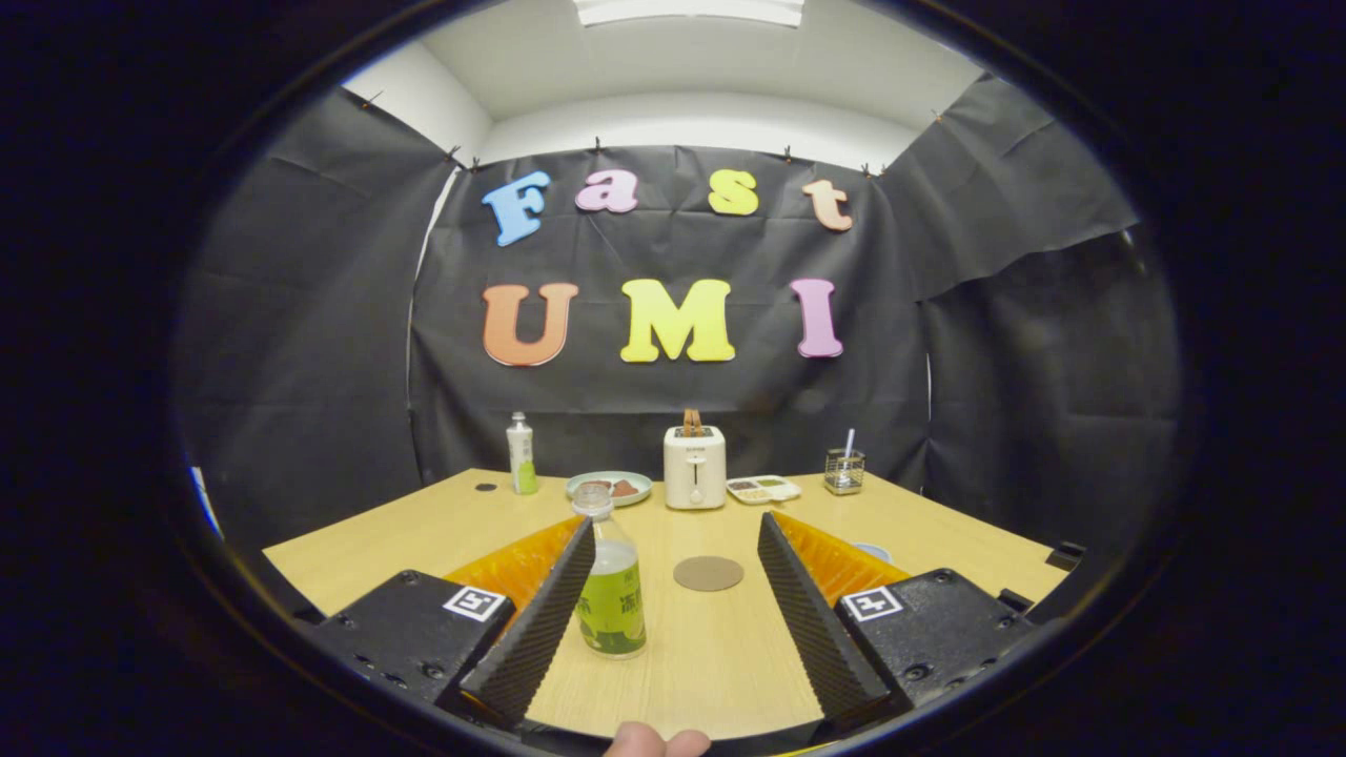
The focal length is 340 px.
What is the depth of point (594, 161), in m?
1.019
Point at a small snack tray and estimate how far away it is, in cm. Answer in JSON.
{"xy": [759, 490], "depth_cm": 71.6}
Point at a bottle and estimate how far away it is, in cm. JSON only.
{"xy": [610, 608], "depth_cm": 20.3}
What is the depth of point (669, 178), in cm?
102.9
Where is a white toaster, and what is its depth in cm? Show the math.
Position in the image: (694, 453)
Endpoints: (665, 467), (726, 467)
Apparent size = 726 - 665 = 61 px
Physical size: about 12.3 cm
Distance = focal length * physical size / apparent size = 340 * 12.3 / 61 = 68.6 cm
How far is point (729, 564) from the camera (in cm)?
42.0
